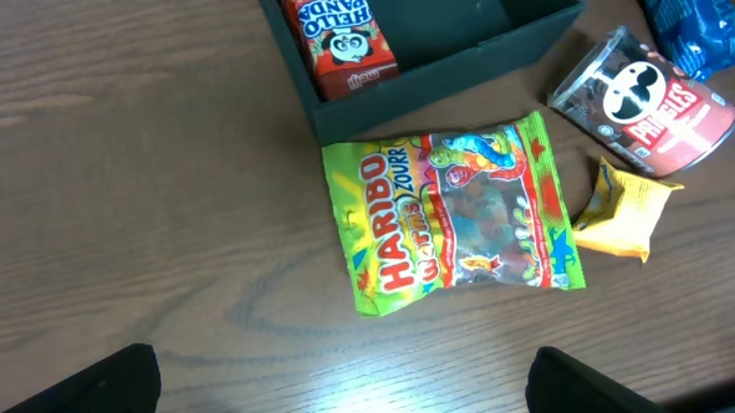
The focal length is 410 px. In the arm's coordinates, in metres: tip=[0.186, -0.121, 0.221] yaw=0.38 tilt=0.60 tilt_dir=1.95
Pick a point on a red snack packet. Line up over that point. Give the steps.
Red snack packet: at (352, 56)
Going straight down, the gripper lands at: (337, 307)
Offset right in the image ≈ 0.009 m
Offset up in the image ≈ 0.181 m
Image right, in the arm's axes = (cos(yaw), sin(yaw)) = (cos(0.38), sin(0.38)) = (0.929, 0.371)
Image up, in the arm's axes = (-sin(yaw), cos(yaw)) = (-0.371, 0.929)
Move = offset right × image right + offset up × image up = 0.009 × (0.929, 0.371) + 0.181 × (-0.371, 0.929) = (-0.059, 0.171) m
Target = tip + move = (0.186, -0.121) + (-0.059, 0.171) = (0.127, 0.050) m
Length of the move = √((-0.059)² + 0.171²) = 0.181 m
Already lined up (within 0.02 m)? 0.181 ≥ 0.02, so no
